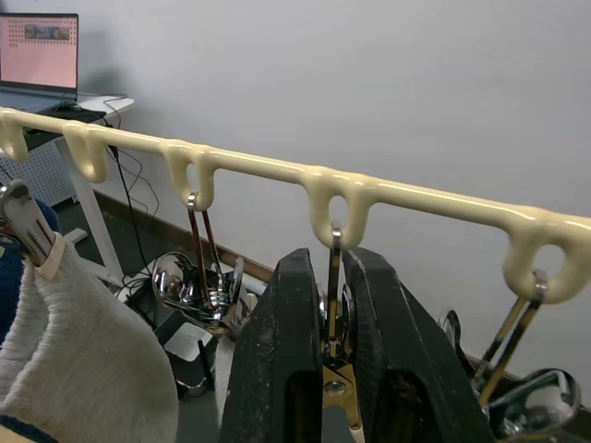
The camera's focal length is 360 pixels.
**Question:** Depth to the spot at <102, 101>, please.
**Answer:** 98.7 centimetres, roughly.

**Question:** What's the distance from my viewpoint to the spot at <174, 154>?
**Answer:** Maybe 11.2 centimetres.

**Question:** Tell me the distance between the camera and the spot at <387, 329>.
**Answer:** Its depth is about 6.5 centimetres.

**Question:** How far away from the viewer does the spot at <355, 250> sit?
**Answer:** Close to 9.2 centimetres.

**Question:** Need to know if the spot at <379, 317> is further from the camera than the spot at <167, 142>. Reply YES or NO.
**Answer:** NO

